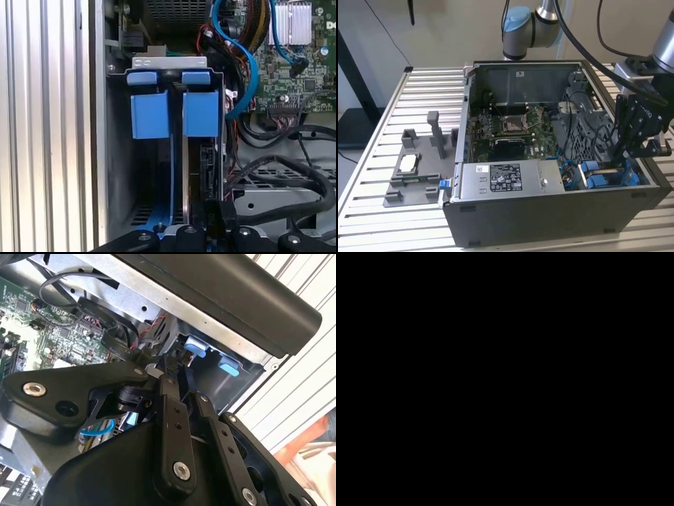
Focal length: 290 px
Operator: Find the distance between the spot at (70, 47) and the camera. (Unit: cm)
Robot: That's 33.6 cm.
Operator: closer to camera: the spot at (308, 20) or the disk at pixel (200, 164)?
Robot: The disk at pixel (200, 164) is nearer.
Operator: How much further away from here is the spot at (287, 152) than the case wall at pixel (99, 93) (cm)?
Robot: The spot at (287, 152) sits 14.5 cm further back.
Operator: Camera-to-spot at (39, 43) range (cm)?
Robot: Somewhere near 33.9 cm.
